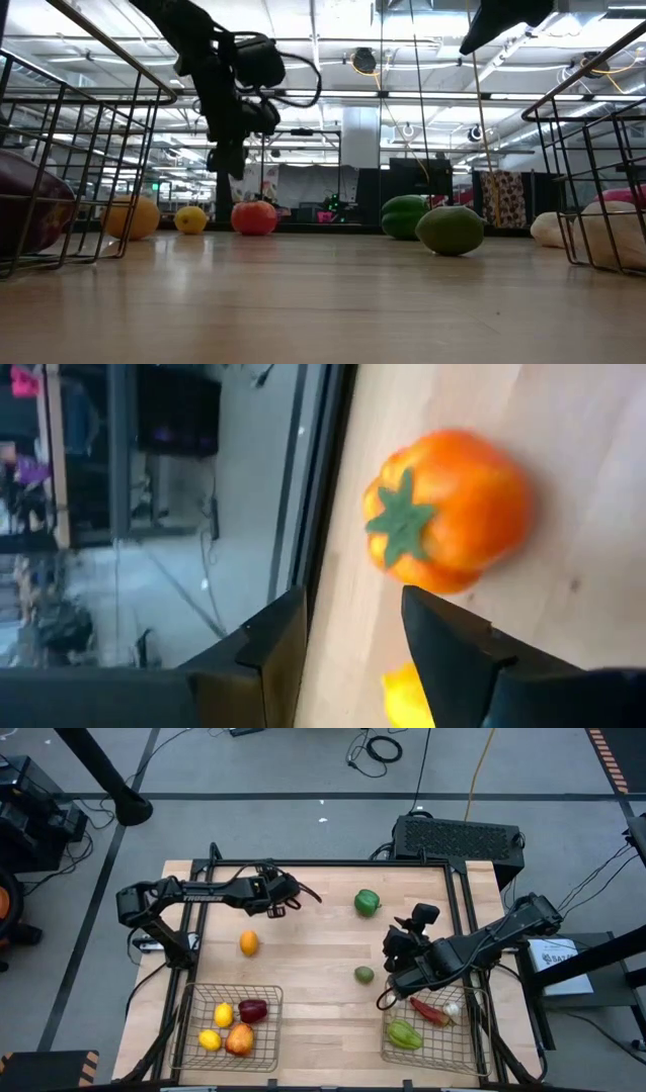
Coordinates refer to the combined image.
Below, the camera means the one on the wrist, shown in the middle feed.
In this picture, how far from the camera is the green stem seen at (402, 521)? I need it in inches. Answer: Approximately 5.9 inches.
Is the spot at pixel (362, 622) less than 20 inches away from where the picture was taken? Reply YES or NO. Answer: YES
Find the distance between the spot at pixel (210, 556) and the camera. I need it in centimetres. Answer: Its depth is about 235.2 centimetres.
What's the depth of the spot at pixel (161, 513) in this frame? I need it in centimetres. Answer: 279.3 centimetres.
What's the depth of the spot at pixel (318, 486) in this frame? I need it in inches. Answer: I'd estimate 10.1 inches.
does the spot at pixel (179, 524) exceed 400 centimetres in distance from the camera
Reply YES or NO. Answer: NO
